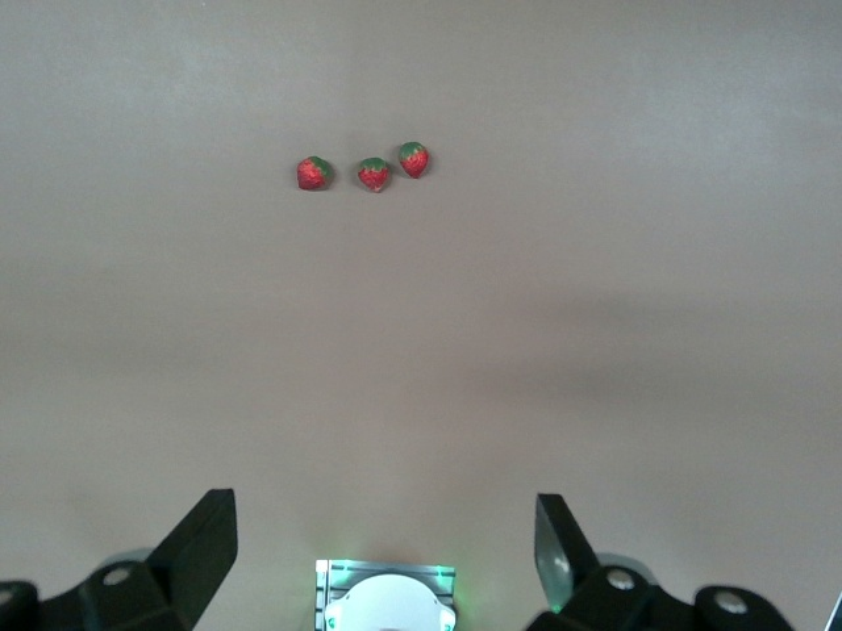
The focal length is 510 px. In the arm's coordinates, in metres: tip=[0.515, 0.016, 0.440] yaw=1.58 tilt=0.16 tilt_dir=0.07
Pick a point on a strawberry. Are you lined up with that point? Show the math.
Strawberry: pixel (413, 154)
Spot straight below the gripper: (407, 266)
Error right in the picture ~ 0.009 m
Error up in the picture ~ 0.123 m
Picture right, in the arm's axes = (cos(yaw), sin(yaw)) = (cos(1.58), sin(1.58)) = (-0.009, 1.000)
Picture up, in the arm's axes = (-sin(yaw), cos(yaw)) = (-1.000, -0.009)
Move = error right * picture right + error up * picture up = 0.009 * (-0.009, 1.000) + 0.123 * (-1.000, -0.009) = (-0.123, 0.008) m
Target = tip + move = (0.515, 0.016) + (-0.123, 0.008) = (0.392, 0.024) m
Distance to move = sqrt((-0.123)**2 + 0.008**2) = 0.123 m
Lined up (within 0.02 m)? 0.123 >= 0.02, so no
